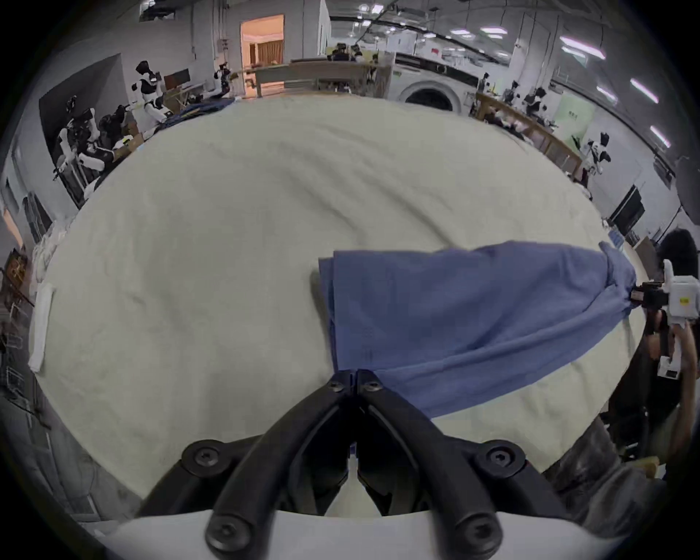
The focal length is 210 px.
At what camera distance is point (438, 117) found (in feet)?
1.71

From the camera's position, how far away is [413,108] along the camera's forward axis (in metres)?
0.56

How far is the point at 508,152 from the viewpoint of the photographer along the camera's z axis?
0.44 meters

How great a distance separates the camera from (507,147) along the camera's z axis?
479mm

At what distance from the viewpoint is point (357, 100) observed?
534 mm

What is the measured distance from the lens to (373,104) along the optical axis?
1.721 ft

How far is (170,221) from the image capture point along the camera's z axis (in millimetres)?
190
